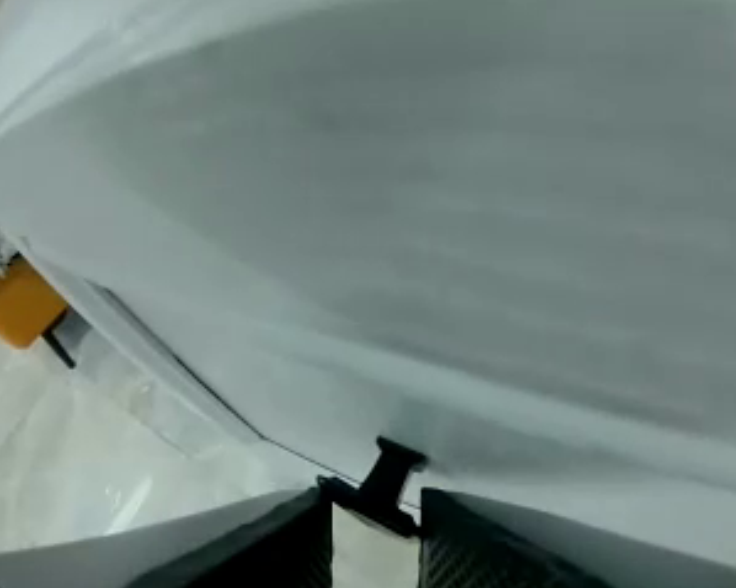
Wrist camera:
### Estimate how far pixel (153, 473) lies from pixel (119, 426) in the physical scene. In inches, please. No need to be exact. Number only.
7

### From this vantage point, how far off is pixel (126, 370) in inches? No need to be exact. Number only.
36

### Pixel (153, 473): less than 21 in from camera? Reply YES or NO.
NO

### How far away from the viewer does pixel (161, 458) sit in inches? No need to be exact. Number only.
28

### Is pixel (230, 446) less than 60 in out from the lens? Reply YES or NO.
YES

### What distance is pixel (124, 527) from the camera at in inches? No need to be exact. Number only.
24

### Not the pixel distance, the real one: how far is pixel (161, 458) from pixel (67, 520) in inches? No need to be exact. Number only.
12

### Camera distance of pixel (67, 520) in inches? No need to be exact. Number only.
25

